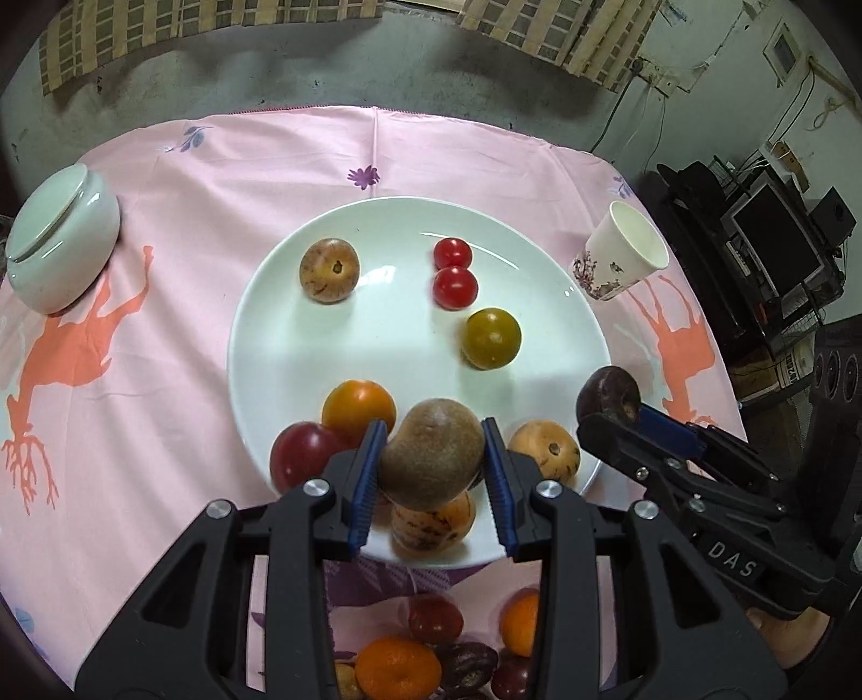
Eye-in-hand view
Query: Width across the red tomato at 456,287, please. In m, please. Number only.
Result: 0.032
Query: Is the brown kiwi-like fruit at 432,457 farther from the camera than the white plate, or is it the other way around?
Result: white plate
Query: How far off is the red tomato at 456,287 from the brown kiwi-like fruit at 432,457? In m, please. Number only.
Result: 0.148
